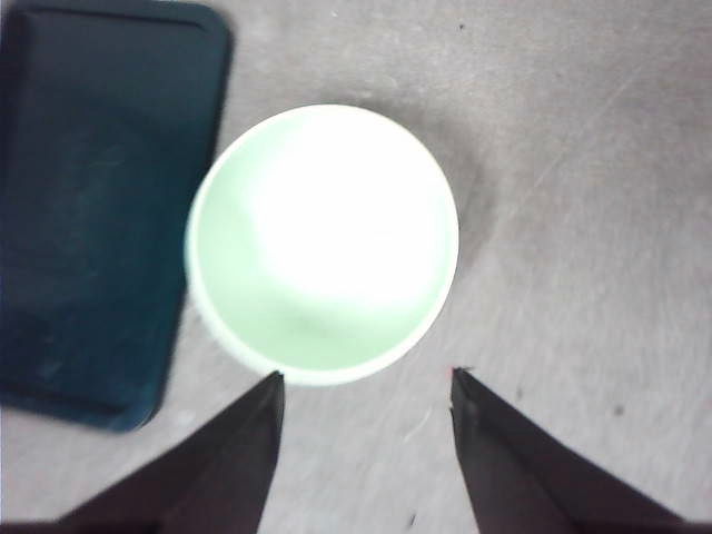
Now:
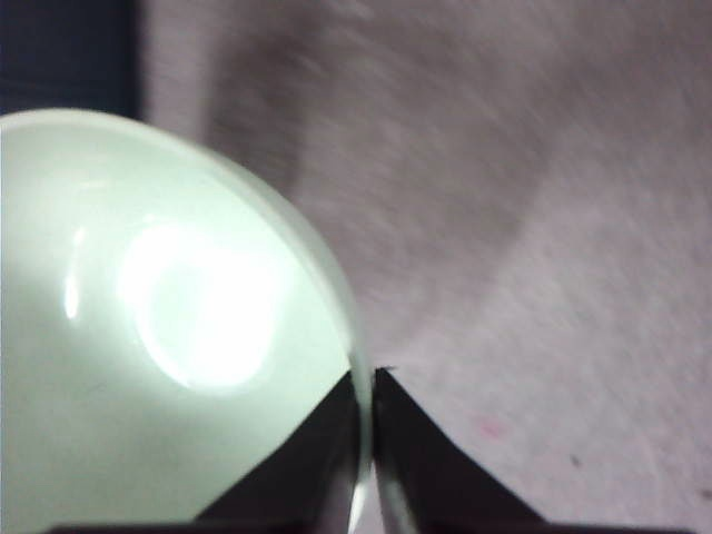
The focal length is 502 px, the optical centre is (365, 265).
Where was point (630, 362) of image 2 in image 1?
[549, 308]
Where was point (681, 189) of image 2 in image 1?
[562, 189]
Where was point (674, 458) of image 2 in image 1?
[592, 383]
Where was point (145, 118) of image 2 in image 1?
[210, 157]
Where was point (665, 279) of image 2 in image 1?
[562, 248]
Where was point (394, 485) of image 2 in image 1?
on the gripper
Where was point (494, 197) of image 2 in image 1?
hidden
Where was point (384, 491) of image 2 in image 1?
on the gripper
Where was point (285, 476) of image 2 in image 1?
on the gripper
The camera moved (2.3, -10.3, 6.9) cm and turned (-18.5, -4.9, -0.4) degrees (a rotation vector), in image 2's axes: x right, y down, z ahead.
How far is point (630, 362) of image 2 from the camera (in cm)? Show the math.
Same point in image 1: (549, 308)
Lens distortion: small
Without the rotation = (549, 308) rotated by (18.5, 4.9, 0.4) degrees = (605, 144)
Parallax in y = 144 − 362 = -218 px
Pixels from centre = 144 − 265 = -121 px
Depth = (focal length × move down − pixels from centre × move ahead) ÷ parallax = (502 × (-10.3) − (-121) × 6.9) ÷ (-218) = (-5170.6 − (-834.9)) ÷ (-218) = -4335.7 ÷ (-218) = 19.9 cm
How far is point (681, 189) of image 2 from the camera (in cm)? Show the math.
Same point in image 1: (562, 189)
Lens distortion: small
Without the rotation = (562, 189) rotated by (18.5, 4.9, 0.4) degrees = (641, 2)
Parallax in y = 2 − 189 = -187 px
Pixels from centre = 2 − 265 = -263 px
Depth = (focal length × move down − pixels from centre × move ahead) ÷ parallax = (502 × (-10.3) − (-263) × 6.9) ÷ (-187) = (-5170.6 − (-1814.7)) ÷ (-187) = -3355.9 ÷ (-187) = 17.9 cm
